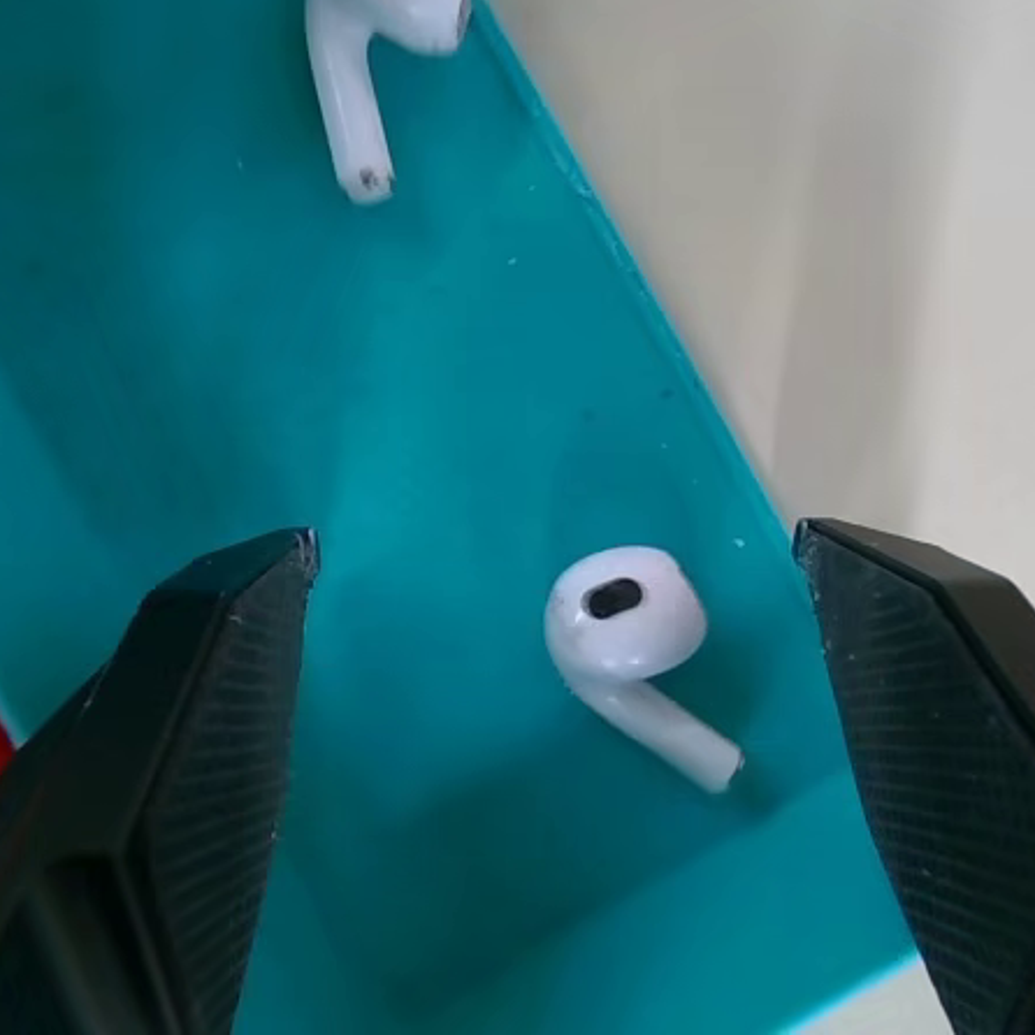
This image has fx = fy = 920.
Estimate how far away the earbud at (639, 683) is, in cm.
12.0
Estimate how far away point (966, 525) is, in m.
0.127
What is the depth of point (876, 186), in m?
0.127
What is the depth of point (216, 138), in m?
0.122
